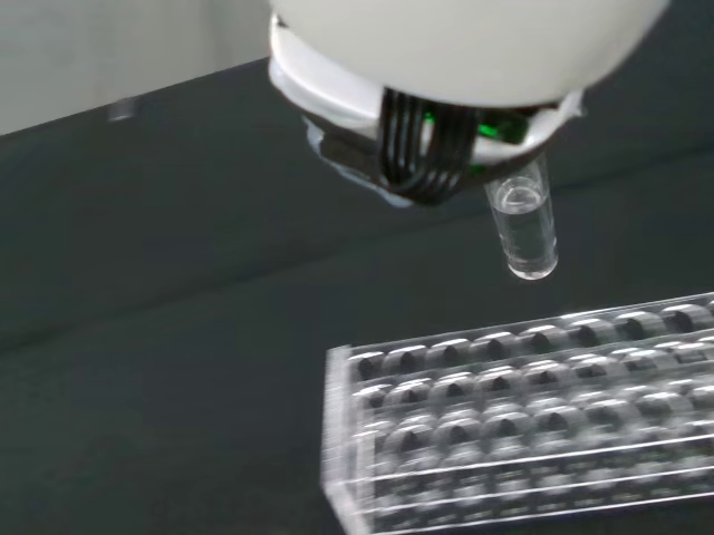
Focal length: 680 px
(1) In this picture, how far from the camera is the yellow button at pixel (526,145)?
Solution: yellow button not visible
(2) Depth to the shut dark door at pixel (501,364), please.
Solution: not in view
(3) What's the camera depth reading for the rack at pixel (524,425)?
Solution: 40.4 centimeters
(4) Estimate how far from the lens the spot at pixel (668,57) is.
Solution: 61.6 centimeters
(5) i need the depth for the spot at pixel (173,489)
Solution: 43.5 centimeters
